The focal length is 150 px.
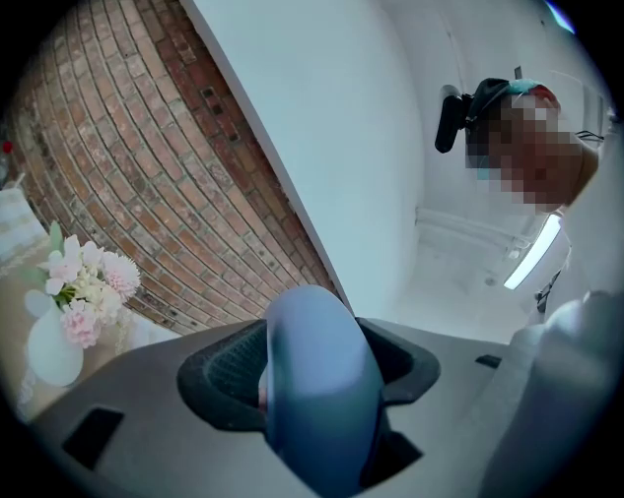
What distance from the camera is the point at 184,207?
42.1cm

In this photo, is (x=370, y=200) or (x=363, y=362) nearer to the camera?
(x=363, y=362)

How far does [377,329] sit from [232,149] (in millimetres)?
661

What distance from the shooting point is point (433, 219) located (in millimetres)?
1545

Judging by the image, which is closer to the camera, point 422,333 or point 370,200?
point 422,333

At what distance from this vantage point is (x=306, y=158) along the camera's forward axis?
497mm

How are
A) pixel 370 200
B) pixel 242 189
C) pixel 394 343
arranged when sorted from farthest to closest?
1. pixel 370 200
2. pixel 242 189
3. pixel 394 343

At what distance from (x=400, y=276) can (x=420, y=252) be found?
1.988ft

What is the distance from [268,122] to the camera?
14.79 inches

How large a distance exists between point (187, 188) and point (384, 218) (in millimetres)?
1140

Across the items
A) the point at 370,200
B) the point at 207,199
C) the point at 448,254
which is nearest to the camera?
the point at 207,199

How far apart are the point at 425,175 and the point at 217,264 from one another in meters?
2.20

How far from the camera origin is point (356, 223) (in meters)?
0.80

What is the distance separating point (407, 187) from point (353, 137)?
0.89 meters

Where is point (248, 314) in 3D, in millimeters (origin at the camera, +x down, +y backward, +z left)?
(358, -739, 345)

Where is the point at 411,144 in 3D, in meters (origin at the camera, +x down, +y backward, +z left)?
(-0.964, -1.040, -0.906)

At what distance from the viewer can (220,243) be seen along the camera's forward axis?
544 millimetres

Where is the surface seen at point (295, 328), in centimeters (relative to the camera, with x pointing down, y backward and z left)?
(5.5, -9.5, 1.2)

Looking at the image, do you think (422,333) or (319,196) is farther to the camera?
(319,196)

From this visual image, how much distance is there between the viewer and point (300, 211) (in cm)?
61.9

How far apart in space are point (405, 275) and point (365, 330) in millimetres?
2371

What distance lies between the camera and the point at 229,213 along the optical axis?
20.96 inches

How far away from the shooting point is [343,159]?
60.5 centimetres
